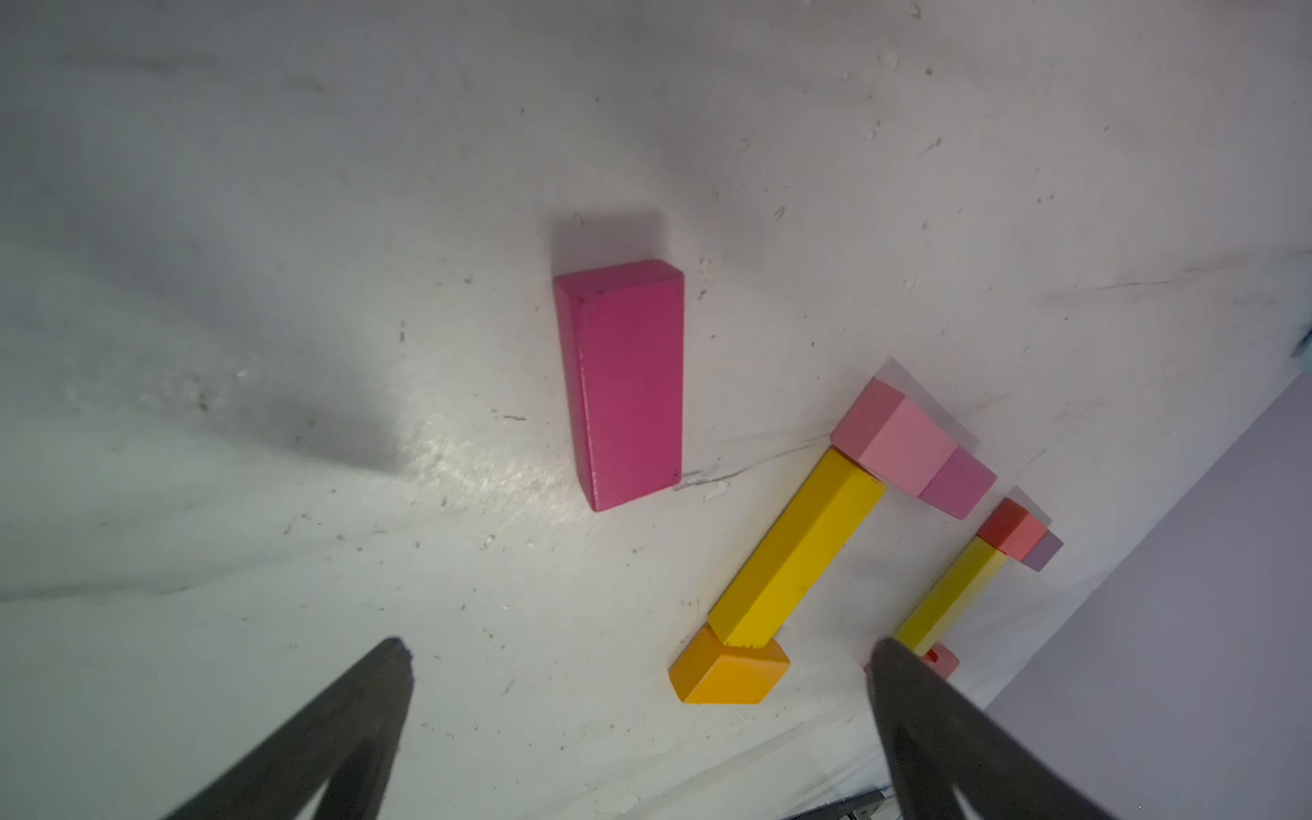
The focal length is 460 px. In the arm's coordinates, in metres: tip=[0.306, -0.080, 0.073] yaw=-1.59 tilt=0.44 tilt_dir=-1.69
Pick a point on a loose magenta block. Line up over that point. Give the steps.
Loose magenta block: at (623, 384)
Where the gripper would land: (563, 491)
Offset right in the picture ≈ 0.014 m
Offset up in the picture ≈ 0.039 m
Picture right, in the arm's axes = (cos(yaw), sin(yaw)) = (cos(-1.59), sin(-1.59)) = (-0.019, -1.000)
Picture up, in the arm's axes = (-sin(yaw), cos(yaw)) = (1.000, -0.019)
Move = offset right · picture right + offset up · picture up = 0.014 · (-0.019, -1.000) + 0.039 · (1.000, -0.019) = (0.039, -0.015) m
Goal = tip + move = (0.306, -0.080) + (0.039, -0.015) = (0.345, -0.095) m
Distance to move = √(0.039² + (-0.015)²) = 0.042 m
Lined up before the move (within 0.02 m)? 0.042 ≥ 0.02, so no
